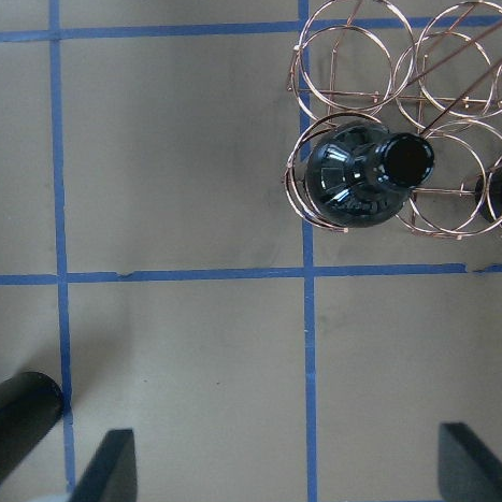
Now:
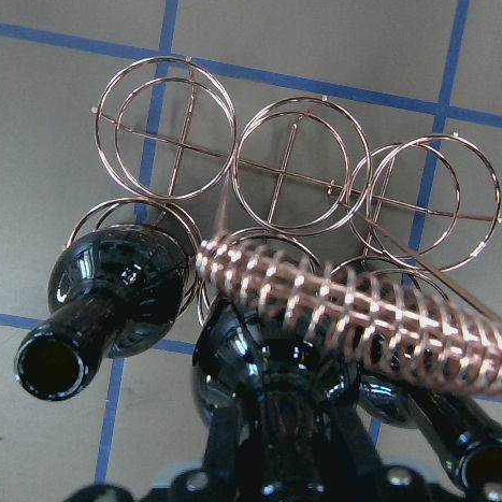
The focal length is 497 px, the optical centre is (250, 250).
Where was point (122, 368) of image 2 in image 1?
[313, 299]
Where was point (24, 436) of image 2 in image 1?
[237, 378]
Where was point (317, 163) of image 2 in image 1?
[450, 84]
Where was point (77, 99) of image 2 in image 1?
[238, 74]
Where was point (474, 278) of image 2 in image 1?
out of view
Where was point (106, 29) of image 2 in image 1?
[253, 12]
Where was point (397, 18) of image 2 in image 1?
out of view
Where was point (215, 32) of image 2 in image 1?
out of view
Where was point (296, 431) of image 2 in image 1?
moved
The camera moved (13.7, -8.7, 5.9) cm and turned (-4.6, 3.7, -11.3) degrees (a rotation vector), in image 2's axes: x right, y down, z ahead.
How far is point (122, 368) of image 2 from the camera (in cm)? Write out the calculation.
Match in image 1: (313, 299)
Lens distortion: small
Without the rotation = (313, 299) rotated by (4.6, -3.7, 11.3) degrees = (274, 267)
Disparity in x = 274 - 122 = 152 px
Pixels from centre = 274 - 250 = 24 px
Depth = (focal length * move right - pixels from centre * move ahead) / disparity = (497 * 13.7 - 24 * 5.9) / 152 = (6808.9 - 141.6) / 152 = 6667.3 / 152 = 43.9 cm
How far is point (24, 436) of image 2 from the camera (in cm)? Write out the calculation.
Match in image 1: (237, 378)
Lens distortion: small
Without the rotation = (237, 378) rotated by (4.6, -3.7, 11.3) degrees = (185, 329)
Disparity in x = 185 - 24 = 161 px
Pixels from centre = 185 - 250 = -65 px
Depth = (focal length * move right - pixels from centre * move ahead) / disparity = (497 * 13.7 - (-65) * 5.9) / 161 = (6808.9 - (-383.5)) / 161 = 7192.4 / 161 = 44.7 cm
